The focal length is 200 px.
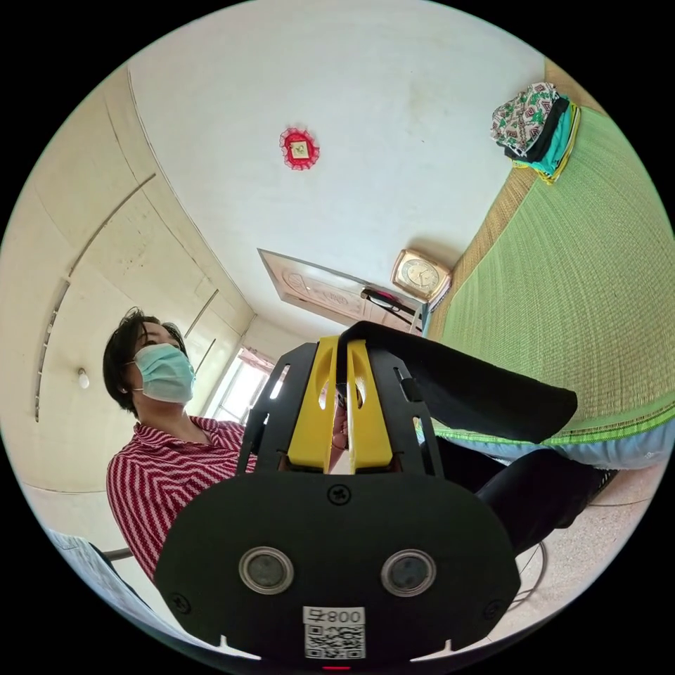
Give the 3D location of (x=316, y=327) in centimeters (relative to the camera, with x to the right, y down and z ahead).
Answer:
(-37.6, -25.0, 320.1)

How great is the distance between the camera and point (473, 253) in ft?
2.797

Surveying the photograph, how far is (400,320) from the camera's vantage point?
210.6 cm

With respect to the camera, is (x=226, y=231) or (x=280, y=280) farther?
(x=280, y=280)

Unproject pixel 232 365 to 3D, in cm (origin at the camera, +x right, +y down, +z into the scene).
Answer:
(-221.4, 48.3, 368.5)

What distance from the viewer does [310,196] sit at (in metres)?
1.116

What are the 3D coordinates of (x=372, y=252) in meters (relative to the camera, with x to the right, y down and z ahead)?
(0.248, -0.680, 1.387)

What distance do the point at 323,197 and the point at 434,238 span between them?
0.761 m

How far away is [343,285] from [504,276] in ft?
5.190

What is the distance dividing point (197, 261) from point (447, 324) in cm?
295.6

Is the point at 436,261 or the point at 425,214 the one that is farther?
the point at 436,261

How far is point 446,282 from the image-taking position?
1149 millimetres

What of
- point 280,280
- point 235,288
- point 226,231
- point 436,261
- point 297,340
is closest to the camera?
point 436,261

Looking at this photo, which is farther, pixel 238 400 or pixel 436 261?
pixel 238 400

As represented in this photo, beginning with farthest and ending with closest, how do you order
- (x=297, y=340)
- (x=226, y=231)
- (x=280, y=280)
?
(x=297, y=340)
(x=280, y=280)
(x=226, y=231)

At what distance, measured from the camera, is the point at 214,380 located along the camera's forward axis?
11.351ft

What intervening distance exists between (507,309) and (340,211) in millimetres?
1161

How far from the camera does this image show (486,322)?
58.8cm

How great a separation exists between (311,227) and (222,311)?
244.4 cm

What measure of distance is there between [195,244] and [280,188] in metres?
1.715

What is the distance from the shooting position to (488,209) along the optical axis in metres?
0.693

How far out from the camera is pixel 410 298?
61.44 inches

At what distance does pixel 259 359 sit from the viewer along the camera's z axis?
361.9cm
